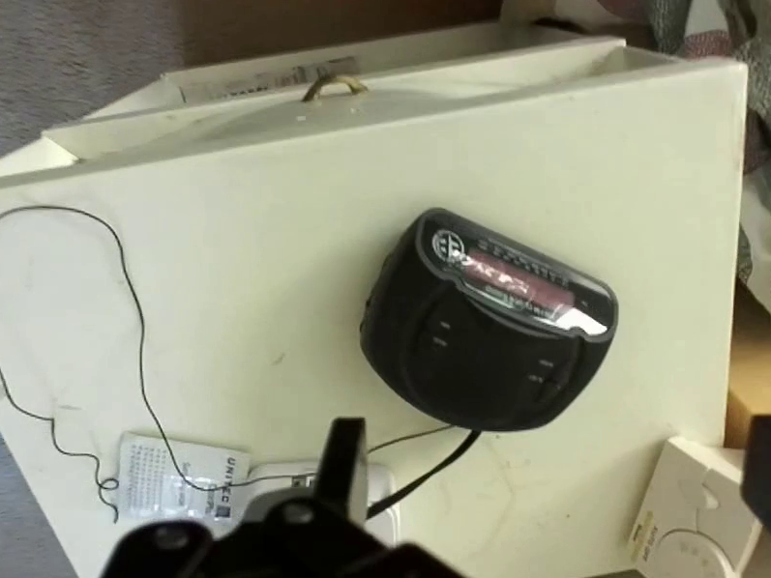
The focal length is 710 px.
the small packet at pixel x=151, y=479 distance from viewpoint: 454 mm.
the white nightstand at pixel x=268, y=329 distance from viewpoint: 418 mm.
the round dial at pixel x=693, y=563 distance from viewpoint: 469 mm.
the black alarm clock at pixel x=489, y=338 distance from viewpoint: 378 mm.
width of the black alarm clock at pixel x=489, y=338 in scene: 135 mm.
